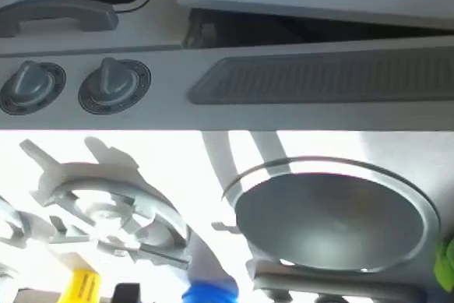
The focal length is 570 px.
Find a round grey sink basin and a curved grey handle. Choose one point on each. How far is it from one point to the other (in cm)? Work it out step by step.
Round grey sink basin: pixel (332, 215), depth ≈ 43.7 cm
Curved grey handle: pixel (94, 12), depth ≈ 46.7 cm
Difference in the image plane ≈ 25.0 cm
Depth difference = 46.7 - 43.7 = 3.0 cm
Total distance = √(difference in the image plane² + depth difference²) = √(25.0² + 3.0²) = 25.2 cm
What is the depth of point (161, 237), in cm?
50.8
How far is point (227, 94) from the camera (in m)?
0.403
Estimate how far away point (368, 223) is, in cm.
43.4
